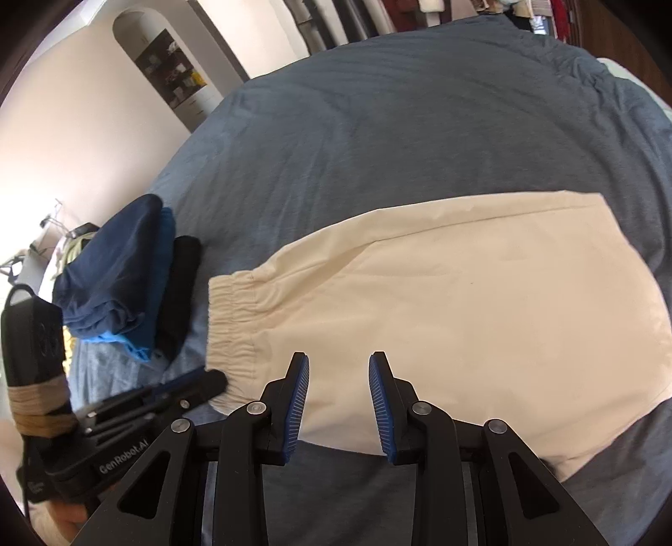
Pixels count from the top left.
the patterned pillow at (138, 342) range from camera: no patterned pillow in view
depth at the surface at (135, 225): 0.225 metres
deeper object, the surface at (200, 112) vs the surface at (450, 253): the surface at (200, 112)
